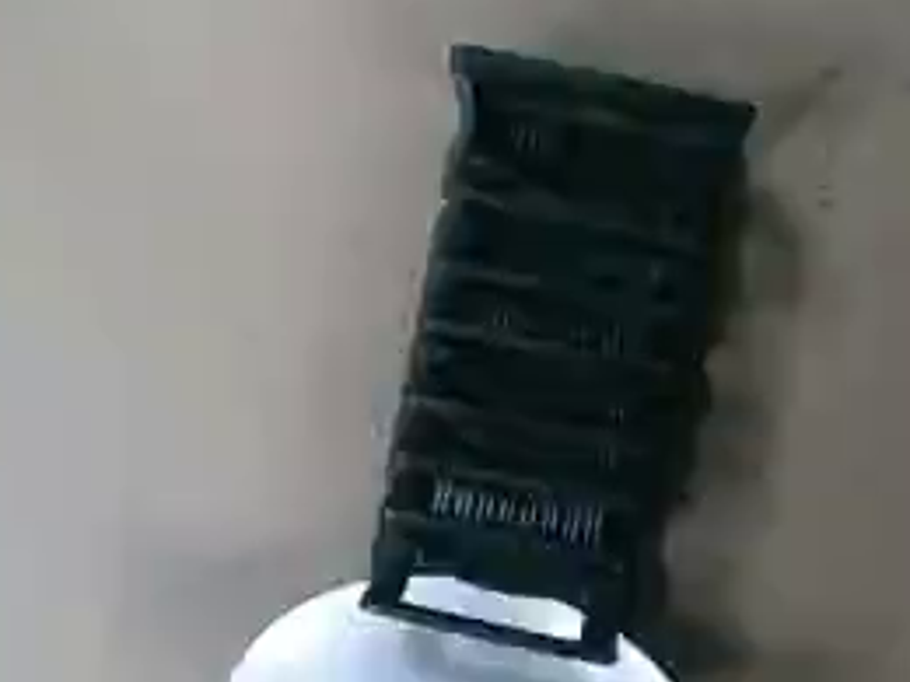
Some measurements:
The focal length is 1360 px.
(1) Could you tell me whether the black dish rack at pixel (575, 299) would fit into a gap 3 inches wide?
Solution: no
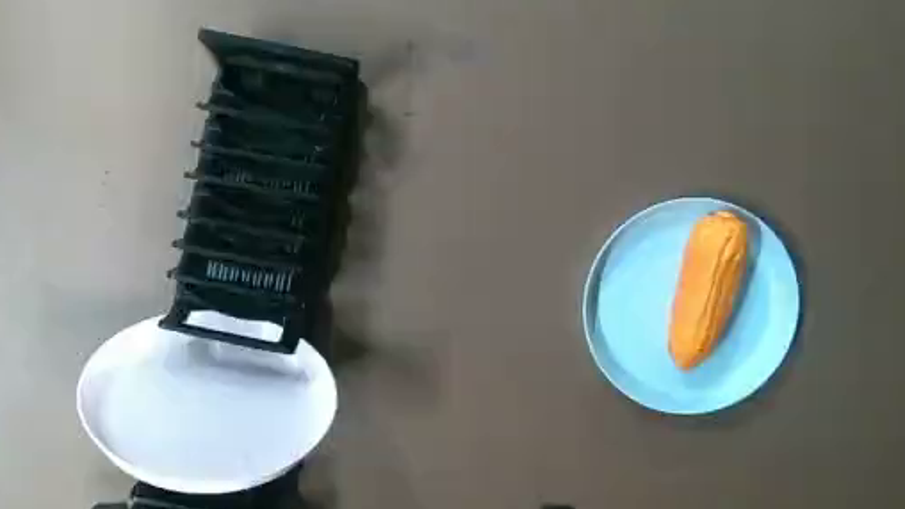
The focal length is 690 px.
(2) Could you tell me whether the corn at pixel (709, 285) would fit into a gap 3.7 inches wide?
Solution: yes
